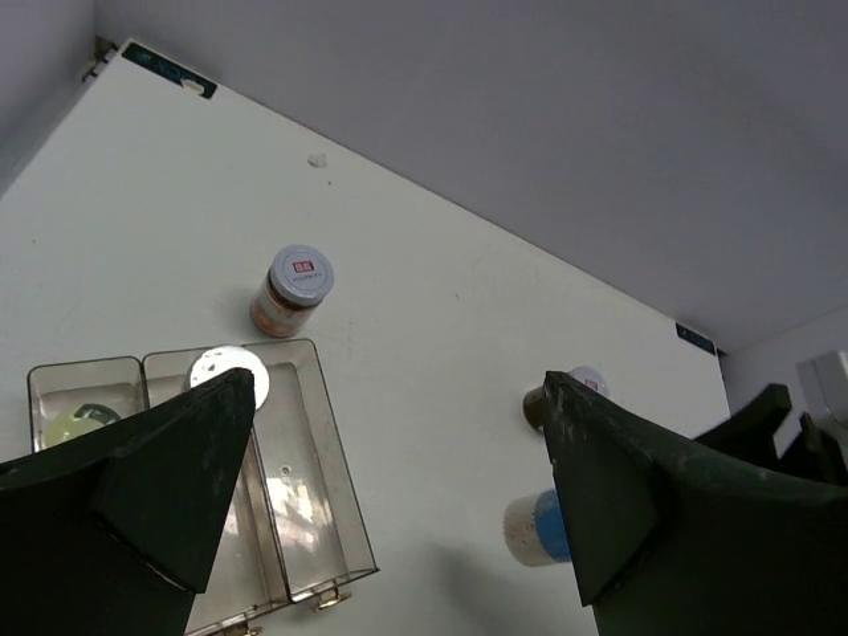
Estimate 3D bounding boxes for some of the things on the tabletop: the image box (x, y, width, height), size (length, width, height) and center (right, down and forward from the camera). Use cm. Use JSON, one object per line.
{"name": "glass spice jar", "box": [250, 245, 84, 93], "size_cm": [6.0, 5.8, 9.6], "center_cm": [-14.1, -2.1, 53.9]}

